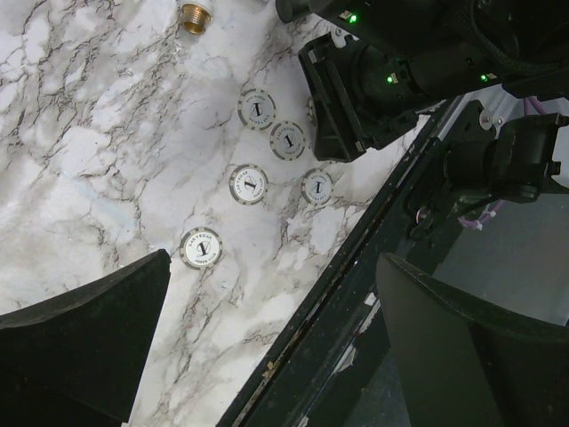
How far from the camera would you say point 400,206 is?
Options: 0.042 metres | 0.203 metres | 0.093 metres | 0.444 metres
0.444 metres
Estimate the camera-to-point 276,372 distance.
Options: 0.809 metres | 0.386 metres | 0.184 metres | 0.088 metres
0.386 metres
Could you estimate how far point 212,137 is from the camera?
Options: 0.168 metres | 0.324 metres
0.324 metres
